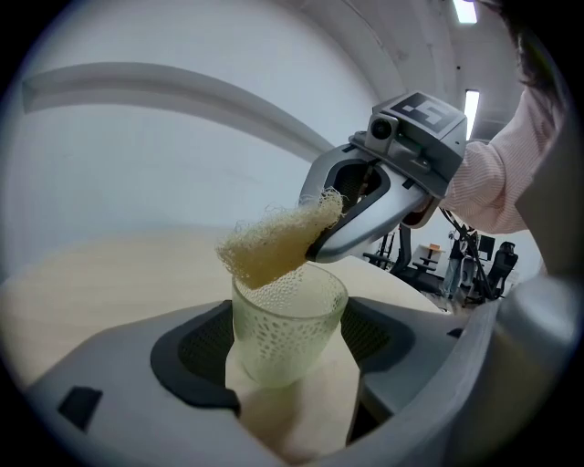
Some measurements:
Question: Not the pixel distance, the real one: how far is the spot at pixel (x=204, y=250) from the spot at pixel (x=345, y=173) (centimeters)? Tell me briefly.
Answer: Looks like 39.6 cm.

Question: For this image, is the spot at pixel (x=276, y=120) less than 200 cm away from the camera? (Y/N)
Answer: Y

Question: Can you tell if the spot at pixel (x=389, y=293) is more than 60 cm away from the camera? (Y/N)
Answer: N

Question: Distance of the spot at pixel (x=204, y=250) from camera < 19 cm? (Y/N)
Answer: N

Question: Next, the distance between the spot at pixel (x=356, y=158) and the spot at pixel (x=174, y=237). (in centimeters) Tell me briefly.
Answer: Roughly 55.1 cm.

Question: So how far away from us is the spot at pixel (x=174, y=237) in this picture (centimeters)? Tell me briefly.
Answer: 39.5 cm.

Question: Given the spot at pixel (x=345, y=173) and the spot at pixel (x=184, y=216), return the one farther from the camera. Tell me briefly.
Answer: Probably the spot at pixel (x=184, y=216).

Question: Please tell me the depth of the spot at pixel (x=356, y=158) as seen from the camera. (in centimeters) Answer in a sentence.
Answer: The depth is 11.2 cm.

